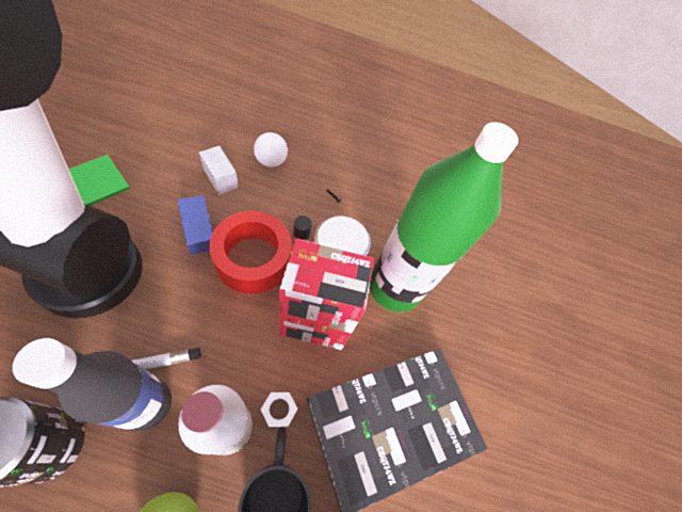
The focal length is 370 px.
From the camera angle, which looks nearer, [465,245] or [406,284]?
[465,245]

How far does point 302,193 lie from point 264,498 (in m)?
0.441

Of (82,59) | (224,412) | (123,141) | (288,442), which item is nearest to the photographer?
(224,412)

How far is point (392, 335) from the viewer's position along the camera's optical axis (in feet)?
1.763

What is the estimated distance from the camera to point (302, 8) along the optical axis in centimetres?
231.0

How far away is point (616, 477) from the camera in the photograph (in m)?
0.490

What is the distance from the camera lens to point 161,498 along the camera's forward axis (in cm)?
37.0

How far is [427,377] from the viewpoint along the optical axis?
1.595 feet

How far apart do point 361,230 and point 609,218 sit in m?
0.554

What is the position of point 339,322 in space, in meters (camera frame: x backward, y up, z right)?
(-0.422, -0.077, -0.002)

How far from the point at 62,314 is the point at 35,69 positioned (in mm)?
308

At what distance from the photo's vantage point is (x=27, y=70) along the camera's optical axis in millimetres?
275

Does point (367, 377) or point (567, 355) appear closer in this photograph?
point (367, 377)

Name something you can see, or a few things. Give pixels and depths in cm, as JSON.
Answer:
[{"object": "mug", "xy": [276, 486], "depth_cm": 42.4}, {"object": "ball", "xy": [271, 149], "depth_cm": 60.7}, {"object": "cap", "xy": [302, 227], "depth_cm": 56.5}]

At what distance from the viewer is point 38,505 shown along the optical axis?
388mm

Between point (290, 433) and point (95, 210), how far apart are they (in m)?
0.353

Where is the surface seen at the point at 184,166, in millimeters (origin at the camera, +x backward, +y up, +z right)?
(-624, 151, -265)

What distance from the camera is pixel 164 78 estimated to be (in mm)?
717
